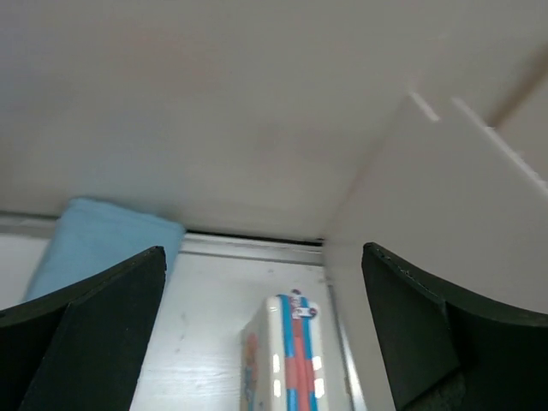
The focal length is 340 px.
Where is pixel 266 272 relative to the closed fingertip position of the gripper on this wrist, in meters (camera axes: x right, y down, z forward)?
(-0.012, 0.102, 0.487)

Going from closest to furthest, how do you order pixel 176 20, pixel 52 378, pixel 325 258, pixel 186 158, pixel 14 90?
pixel 52 378 → pixel 176 20 → pixel 14 90 → pixel 186 158 → pixel 325 258

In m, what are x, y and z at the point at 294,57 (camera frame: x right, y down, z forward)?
(0.022, -0.173, 0.389)

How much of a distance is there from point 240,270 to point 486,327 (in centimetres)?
57.8

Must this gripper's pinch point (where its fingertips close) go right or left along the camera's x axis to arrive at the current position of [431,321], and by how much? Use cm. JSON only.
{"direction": "right", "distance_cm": 4.4}

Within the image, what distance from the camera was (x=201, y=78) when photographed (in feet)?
1.312

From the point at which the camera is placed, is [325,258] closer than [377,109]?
No

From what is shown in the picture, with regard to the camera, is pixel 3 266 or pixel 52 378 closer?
pixel 52 378

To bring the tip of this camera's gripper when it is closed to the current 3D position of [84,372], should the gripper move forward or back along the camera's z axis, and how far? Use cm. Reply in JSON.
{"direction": "back", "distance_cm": 6.3}

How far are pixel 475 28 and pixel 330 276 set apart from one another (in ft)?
1.476

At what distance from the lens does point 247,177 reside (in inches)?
21.67

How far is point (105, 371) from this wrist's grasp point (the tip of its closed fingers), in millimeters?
74

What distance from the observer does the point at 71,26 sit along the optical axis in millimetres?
338

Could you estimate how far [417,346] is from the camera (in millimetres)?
92

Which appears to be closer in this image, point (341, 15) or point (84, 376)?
point (84, 376)

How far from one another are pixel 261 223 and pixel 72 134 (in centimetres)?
34.6

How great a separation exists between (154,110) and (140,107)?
0.055 ft

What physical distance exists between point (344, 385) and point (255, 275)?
0.236 m

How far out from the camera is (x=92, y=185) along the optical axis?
1.745 ft

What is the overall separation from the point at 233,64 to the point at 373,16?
0.161 metres

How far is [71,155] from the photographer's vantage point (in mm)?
477

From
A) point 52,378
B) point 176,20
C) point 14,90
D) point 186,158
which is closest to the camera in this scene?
point 52,378

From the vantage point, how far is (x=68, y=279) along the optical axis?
482 mm

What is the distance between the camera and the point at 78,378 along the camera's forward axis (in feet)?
0.274

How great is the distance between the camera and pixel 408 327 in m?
0.098

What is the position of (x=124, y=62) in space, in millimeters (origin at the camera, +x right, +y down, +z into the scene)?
(-169, -162, 375)

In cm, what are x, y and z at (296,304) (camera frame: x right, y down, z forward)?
(2.8, 12.8, 45.0)
